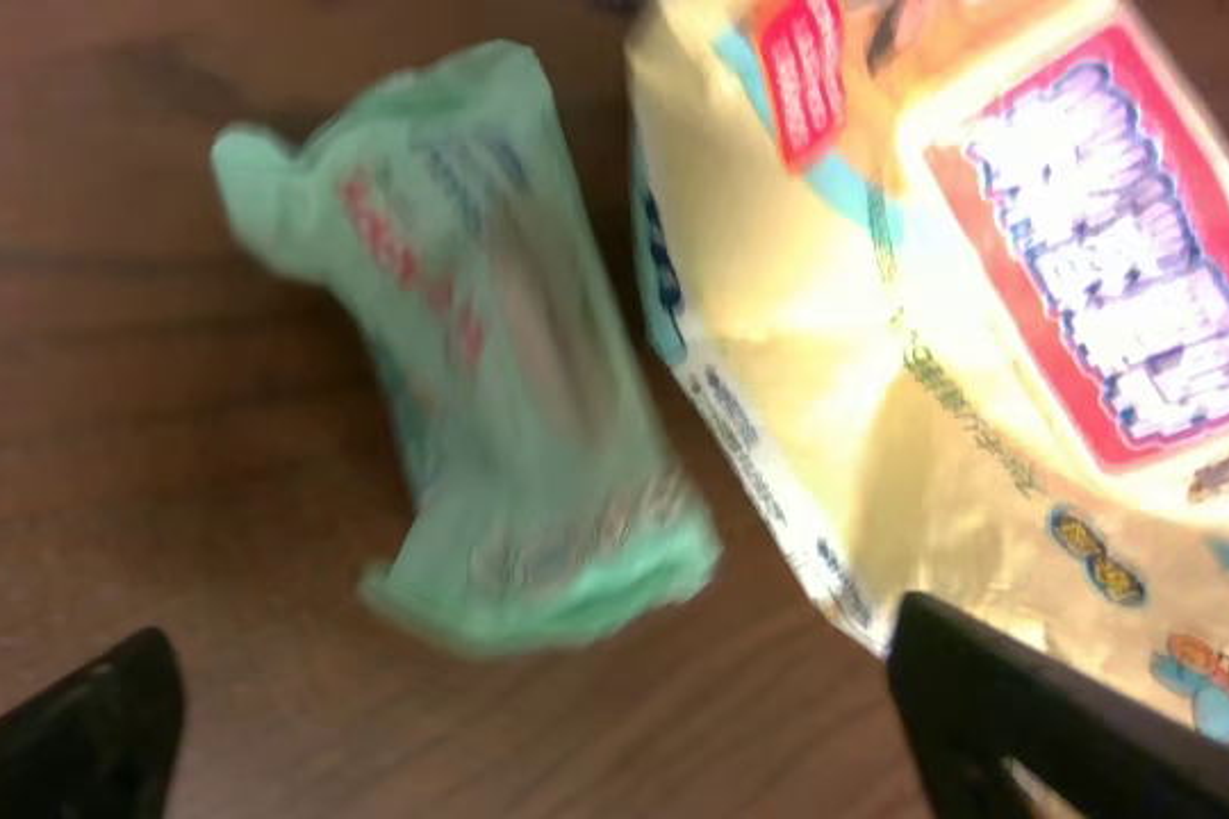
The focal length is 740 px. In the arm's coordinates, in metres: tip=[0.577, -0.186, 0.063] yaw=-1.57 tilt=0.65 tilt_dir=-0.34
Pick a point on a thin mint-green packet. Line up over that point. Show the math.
Thin mint-green packet: pixel (417, 212)
Going straight down, the gripper lands at: (463, 639)
Error right in the image ≈ -0.011 m
Error up in the image ≈ 0.077 m
Image right, in the arm's axes = (cos(yaw), sin(yaw)) = (cos(-1.57), sin(-1.57)) = (0.001, -1.000)
Image up, in the arm's axes = (-sin(yaw), cos(yaw)) = (1.000, 0.001)
Move = error right * image right + error up * image up = -0.011 * (0.001, -1.000) + 0.077 * (1.000, 0.001) = (0.077, 0.011) m
Target = tip + move = (0.577, -0.186) + (0.077, 0.011) = (0.654, -0.175) m
Length of the move = sqrt(0.077^2 + 0.011^2) = 0.078 m
Lined up before the move (within 0.02 m)? 0.078 >= 0.02, so no
